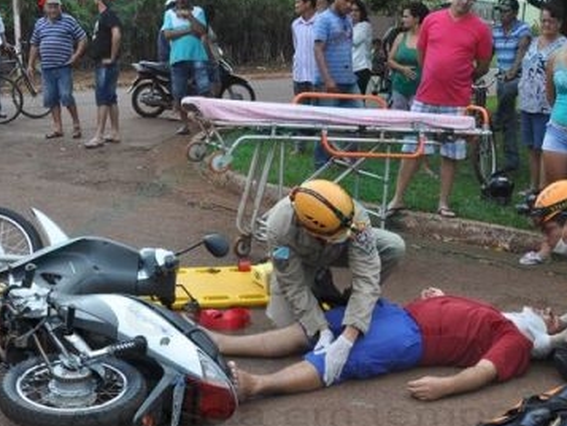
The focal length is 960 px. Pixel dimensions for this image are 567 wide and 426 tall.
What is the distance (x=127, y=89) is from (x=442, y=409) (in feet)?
52.1

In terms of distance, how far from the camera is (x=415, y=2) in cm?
1068

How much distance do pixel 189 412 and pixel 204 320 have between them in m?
1.49

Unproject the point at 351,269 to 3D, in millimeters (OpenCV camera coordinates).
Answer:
(355, 294, 4969)

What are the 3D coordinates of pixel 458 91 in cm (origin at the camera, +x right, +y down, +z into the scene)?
(147, -102, 818)

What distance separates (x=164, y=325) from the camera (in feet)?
14.0

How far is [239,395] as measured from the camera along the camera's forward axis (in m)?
4.55

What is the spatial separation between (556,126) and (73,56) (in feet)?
20.0

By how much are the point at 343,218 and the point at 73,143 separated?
7472 millimetres

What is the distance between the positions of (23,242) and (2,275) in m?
0.83

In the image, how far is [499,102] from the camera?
10.6 metres

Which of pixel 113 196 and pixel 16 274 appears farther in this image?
pixel 113 196

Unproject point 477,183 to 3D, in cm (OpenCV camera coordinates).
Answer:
(192, -29, 958)

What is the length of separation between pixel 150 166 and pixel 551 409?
724 cm

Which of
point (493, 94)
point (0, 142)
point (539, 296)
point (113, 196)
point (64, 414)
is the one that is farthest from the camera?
point (493, 94)

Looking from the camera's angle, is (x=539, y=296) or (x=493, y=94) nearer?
(x=539, y=296)

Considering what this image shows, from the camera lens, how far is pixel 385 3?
1270cm

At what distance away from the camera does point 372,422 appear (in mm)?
4481

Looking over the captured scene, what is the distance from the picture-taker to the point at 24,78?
48.9ft

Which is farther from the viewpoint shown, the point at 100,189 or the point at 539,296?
the point at 100,189

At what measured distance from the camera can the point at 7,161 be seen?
10.5 metres

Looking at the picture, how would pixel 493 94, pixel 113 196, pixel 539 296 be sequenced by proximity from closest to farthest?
pixel 539 296 < pixel 113 196 < pixel 493 94

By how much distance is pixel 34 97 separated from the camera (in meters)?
14.9
